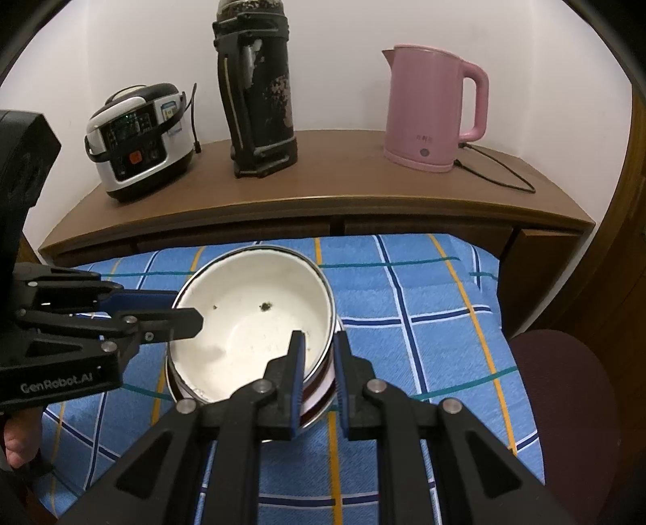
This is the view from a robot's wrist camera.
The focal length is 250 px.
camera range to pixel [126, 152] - 28.8 cm.
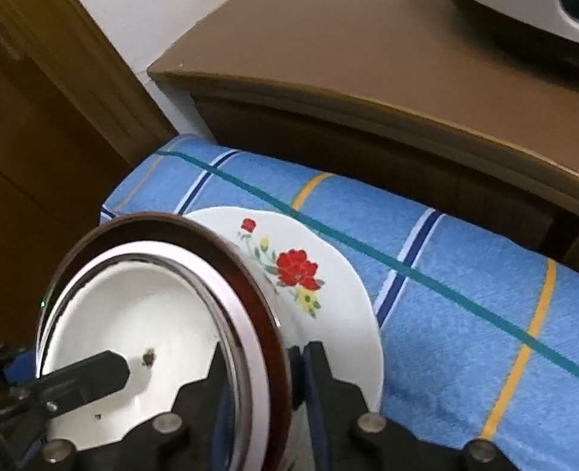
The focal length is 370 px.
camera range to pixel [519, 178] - 17.2 cm.
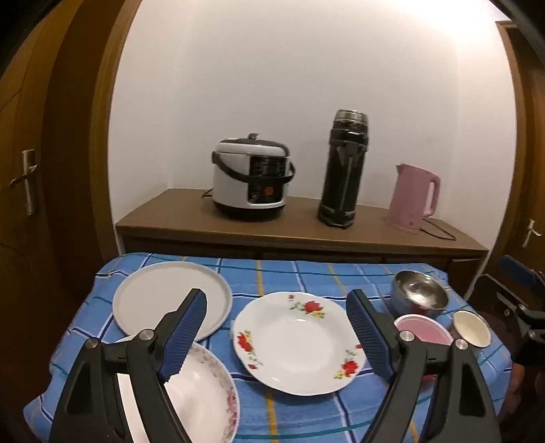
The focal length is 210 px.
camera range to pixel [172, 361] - 6.2 cm.
